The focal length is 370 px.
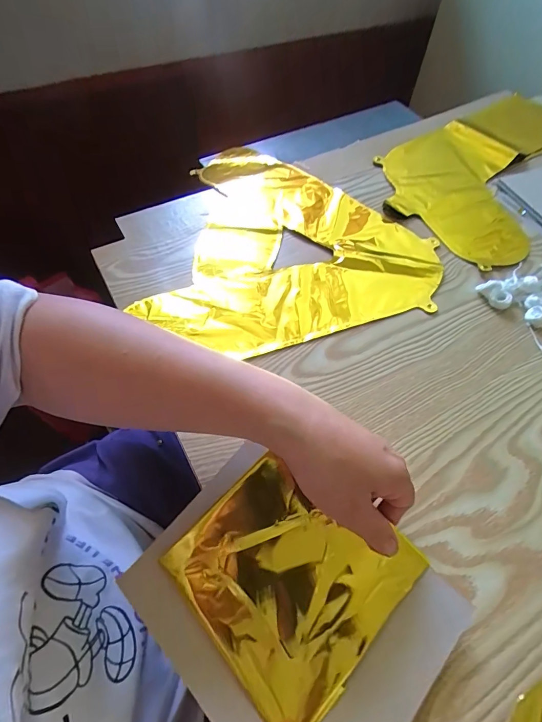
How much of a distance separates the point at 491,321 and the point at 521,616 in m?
0.28

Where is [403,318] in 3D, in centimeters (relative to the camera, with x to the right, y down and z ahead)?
(14.5, -4.6, 40.5)

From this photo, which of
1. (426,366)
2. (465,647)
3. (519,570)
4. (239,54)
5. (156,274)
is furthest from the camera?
(239,54)

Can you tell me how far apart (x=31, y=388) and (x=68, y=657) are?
18.5 cm

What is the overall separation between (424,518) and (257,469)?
14.1 centimetres

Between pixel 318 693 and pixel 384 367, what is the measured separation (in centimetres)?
26.0

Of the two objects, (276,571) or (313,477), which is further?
(276,571)

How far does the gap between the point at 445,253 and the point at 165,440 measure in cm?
44.6

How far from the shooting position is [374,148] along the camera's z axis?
575mm

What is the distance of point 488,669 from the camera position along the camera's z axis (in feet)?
0.81

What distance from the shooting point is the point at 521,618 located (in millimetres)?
264

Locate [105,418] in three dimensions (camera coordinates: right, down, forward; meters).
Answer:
(-0.117, 0.040, 0.261)

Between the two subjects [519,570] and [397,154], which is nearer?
[519,570]

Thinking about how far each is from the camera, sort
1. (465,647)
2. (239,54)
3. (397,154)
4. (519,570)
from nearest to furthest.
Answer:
(465,647) → (519,570) → (397,154) → (239,54)

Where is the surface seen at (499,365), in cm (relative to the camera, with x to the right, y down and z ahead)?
(23.4, 0.5, 37.8)

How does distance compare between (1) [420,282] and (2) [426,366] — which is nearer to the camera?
(2) [426,366]

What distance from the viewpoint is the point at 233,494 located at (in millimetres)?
279

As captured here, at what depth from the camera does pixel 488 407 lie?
35.3 cm

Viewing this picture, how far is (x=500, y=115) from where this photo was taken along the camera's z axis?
0.67 m

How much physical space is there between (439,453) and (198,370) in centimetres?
22.8

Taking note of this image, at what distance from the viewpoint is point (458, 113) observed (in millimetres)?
664

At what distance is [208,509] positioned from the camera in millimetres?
279

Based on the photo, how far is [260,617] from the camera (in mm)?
250
